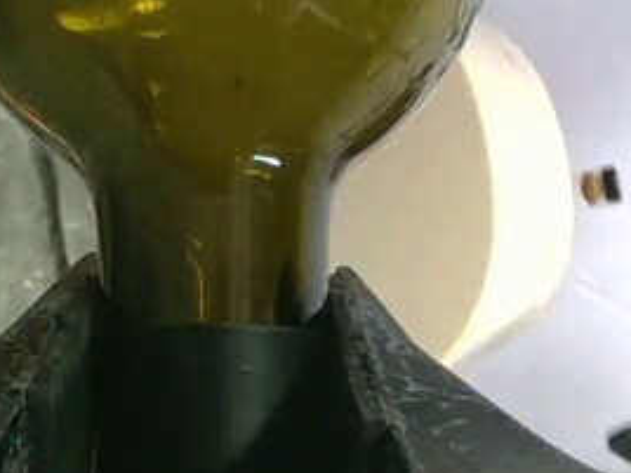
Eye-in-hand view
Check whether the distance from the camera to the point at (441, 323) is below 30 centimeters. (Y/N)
N
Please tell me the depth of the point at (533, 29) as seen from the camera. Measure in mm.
996 millimeters
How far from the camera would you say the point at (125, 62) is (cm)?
11 centimeters
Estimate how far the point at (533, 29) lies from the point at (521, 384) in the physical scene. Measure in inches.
14 inches
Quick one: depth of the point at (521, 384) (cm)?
103 centimeters
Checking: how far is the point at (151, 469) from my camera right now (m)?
0.08 meters
